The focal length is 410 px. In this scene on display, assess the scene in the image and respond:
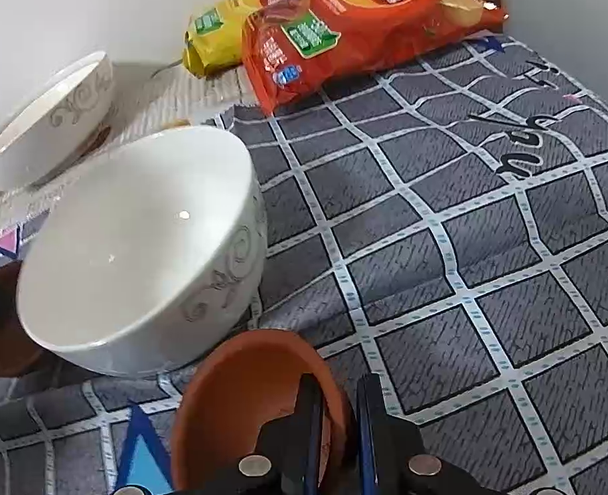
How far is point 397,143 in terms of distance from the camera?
0.707 feet

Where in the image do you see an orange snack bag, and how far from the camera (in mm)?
[358, 22], 256 mm

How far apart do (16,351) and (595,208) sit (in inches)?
12.49

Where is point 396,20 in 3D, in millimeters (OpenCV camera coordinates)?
(62, -163, 253)

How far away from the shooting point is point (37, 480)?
0.15 metres

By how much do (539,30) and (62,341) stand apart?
21.25 inches

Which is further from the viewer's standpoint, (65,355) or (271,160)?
(271,160)

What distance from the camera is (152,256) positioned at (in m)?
0.20

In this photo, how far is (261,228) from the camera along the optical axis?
0.15m

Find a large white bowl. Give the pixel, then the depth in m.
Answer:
(46, 129), 0.306 m

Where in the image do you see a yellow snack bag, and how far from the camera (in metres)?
(226, 29), 0.346 metres

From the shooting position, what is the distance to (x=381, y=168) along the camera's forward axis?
0.689ft

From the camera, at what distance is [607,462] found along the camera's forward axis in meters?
0.09

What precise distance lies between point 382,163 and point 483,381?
12.5 centimetres

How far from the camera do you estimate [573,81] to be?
230 millimetres

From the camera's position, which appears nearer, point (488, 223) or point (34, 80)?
point (488, 223)

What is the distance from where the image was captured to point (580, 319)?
0.13 meters

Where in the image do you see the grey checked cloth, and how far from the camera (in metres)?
(564, 262), 0.148 metres

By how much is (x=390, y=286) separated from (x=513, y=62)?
224mm

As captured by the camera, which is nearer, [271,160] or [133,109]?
[271,160]

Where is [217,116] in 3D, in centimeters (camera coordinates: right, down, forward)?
(-6.6, -9.9, 29.5)
